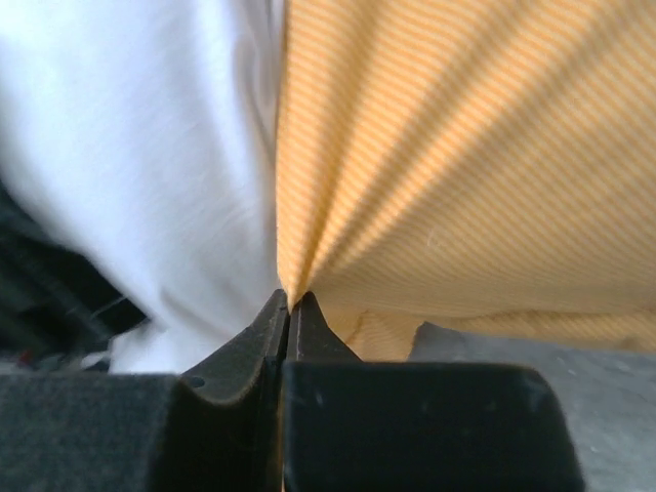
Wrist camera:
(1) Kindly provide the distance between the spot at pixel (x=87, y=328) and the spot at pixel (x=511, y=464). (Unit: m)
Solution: around 0.211 metres
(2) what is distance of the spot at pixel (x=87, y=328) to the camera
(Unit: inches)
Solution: around 7.9 inches
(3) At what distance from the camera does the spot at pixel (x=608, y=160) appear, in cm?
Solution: around 12.1 centimetres
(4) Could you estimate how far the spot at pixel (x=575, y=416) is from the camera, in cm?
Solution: around 32.5 centimetres
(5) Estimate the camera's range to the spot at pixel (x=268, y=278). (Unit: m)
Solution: around 0.160 metres
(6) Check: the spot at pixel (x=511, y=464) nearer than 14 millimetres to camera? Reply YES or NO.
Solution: NO
